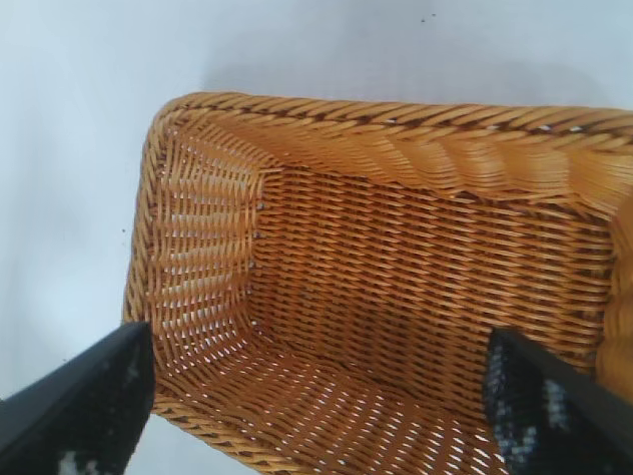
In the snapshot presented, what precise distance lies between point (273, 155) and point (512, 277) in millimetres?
163

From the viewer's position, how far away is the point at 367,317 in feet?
1.026

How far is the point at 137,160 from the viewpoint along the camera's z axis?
1.419ft

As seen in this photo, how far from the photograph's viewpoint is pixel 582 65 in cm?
25.9

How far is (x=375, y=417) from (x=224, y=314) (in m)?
0.127

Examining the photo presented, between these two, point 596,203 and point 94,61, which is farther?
point 94,61

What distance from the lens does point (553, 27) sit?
10.47 inches

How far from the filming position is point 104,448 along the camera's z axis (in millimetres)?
97

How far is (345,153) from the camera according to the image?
0.913 ft

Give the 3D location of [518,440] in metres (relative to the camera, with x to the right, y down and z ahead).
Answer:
(0.041, 0.041, 0.106)

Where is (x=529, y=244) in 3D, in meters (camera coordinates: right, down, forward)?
(0.108, 0.003, 0.263)

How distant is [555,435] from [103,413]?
81 mm

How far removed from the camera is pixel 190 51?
40.1 centimetres

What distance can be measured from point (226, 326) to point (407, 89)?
0.643 feet

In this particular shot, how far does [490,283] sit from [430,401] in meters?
0.076

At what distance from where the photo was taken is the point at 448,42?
29.5 cm

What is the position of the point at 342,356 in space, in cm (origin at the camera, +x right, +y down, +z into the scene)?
(1.6, 7.4, 32.3)

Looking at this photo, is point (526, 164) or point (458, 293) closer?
point (526, 164)

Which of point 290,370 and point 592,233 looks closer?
point 592,233

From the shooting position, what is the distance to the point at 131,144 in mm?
436

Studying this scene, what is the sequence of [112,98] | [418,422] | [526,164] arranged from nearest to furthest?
[526,164], [418,422], [112,98]

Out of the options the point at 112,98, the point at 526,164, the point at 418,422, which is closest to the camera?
the point at 526,164

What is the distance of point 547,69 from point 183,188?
21.6 cm
